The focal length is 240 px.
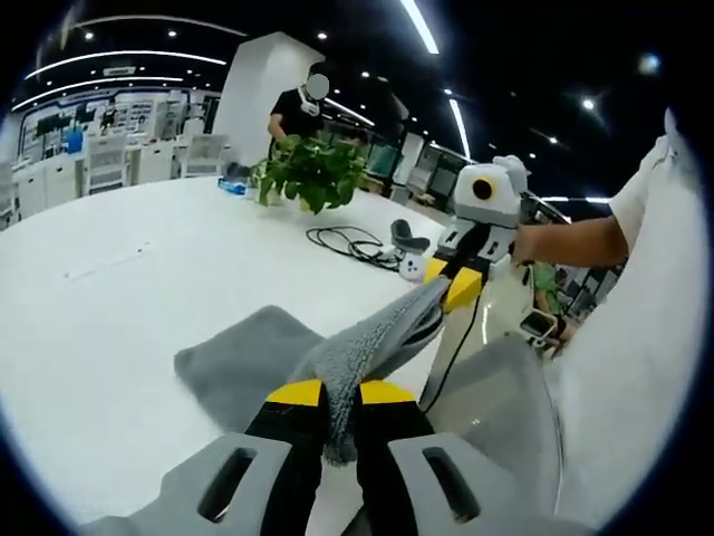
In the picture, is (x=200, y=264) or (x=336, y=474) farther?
(x=200, y=264)

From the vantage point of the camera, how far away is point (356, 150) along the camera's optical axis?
2.345ft

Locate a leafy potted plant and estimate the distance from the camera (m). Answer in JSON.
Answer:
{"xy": [310, 173], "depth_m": 0.674}

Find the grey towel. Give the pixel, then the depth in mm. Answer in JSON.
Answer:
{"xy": [251, 355], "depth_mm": 297}

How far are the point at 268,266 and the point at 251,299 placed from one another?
12.2 centimetres

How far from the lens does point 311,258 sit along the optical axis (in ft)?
1.94

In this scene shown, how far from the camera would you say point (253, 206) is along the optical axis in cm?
78.7

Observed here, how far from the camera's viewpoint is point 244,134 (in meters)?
2.77

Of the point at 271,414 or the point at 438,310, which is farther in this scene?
the point at 438,310

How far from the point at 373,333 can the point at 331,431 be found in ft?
0.20

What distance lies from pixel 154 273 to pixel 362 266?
51.1cm

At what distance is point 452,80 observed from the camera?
2.68 m

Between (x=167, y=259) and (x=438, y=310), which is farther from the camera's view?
(x=167, y=259)

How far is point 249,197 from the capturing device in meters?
0.84

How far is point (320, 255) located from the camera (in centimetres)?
62.5

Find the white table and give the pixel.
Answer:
(99, 303)

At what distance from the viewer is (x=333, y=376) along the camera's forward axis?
0.357ft

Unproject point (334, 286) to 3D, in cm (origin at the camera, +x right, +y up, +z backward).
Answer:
(-3.6, -3.1, -51.7)

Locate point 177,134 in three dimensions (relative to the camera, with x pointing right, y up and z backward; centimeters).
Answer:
(-249.7, 199.2, -229.5)

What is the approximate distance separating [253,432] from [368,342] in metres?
0.08
